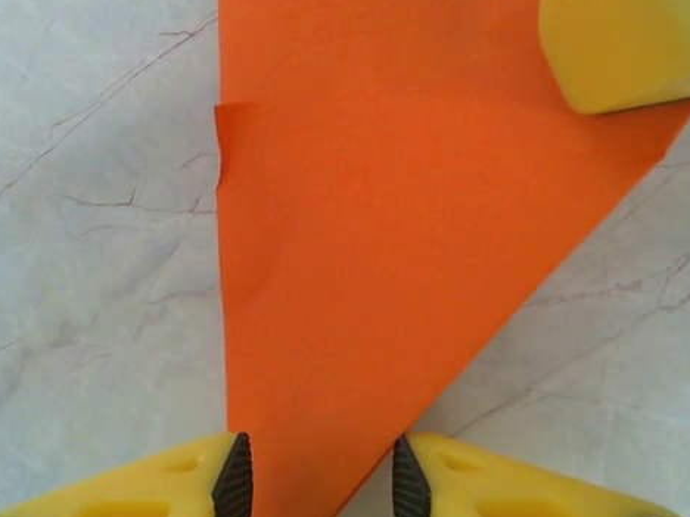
> how far ahead along the gripper direction is the orange sheet at x=415, y=176
(in cm)
3.6 cm.
> how much left or right till im lined up with the orange sheet at x=415, y=176
(in cm)
1.8 cm to the right.
> Does pointing the jaws straight at the orange sheet at x=415, y=176 require an upward or a downward shift in the gripper camera image?
Up.
